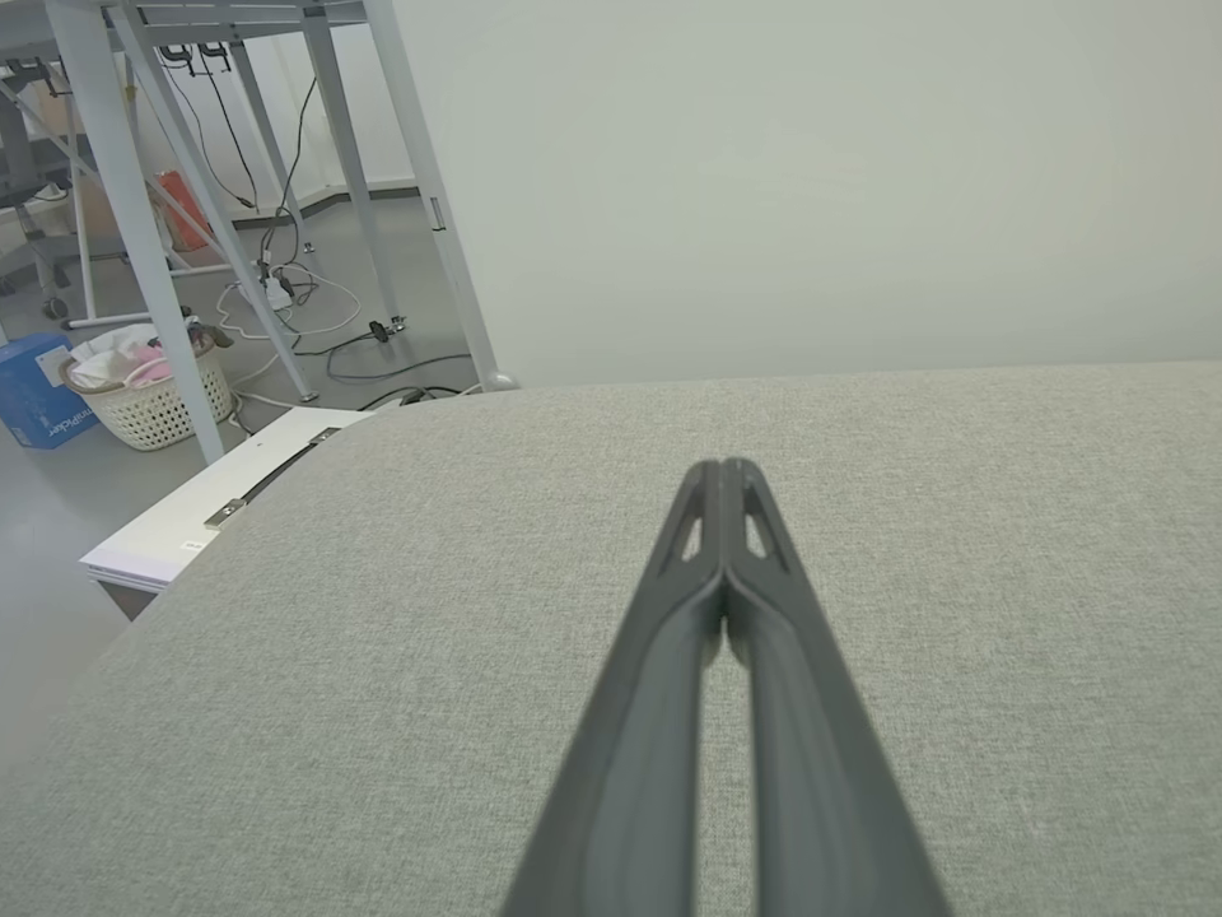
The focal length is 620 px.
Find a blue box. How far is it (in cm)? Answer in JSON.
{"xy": [45, 412], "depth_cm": 125.6}
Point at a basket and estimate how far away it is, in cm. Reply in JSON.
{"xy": [141, 412], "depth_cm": 116.8}
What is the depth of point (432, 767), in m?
0.238
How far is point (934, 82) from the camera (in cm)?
53.8
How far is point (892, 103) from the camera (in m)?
0.552
